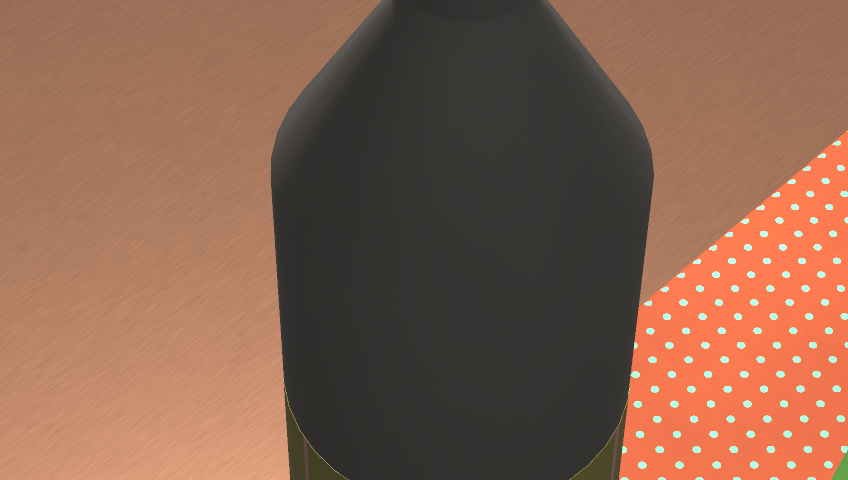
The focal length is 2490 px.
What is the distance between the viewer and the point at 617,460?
63.9cm

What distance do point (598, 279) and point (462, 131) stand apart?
0.167 feet

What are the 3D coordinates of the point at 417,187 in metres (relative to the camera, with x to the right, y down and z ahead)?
(-0.001, -0.011, 0.534)

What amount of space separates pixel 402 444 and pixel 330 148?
0.080 m

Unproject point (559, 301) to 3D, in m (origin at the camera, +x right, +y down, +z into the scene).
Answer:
(0.030, 0.014, 0.549)

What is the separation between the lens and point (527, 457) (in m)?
0.592

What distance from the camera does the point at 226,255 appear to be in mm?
1658

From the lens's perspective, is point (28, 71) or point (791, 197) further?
point (28, 71)

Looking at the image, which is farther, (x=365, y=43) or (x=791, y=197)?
(x=791, y=197)

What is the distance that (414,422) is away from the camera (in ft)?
1.895

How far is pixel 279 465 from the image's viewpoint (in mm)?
1553

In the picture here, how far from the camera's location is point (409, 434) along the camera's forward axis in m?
0.582

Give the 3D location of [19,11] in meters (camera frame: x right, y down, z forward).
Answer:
(-0.292, -0.165, 1.800)

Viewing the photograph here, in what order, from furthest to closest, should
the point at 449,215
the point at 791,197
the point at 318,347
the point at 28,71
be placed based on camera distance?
the point at 28,71 → the point at 791,197 → the point at 318,347 → the point at 449,215

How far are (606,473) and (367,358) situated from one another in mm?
93

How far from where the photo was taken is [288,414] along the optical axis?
0.630m

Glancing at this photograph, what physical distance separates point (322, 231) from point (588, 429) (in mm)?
92

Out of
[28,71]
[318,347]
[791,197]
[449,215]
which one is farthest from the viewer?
[28,71]

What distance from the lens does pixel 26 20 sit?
179.4cm

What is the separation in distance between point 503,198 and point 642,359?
0.301 meters

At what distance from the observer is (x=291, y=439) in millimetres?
635

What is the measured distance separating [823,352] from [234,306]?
843 mm

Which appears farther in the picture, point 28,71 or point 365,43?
point 28,71
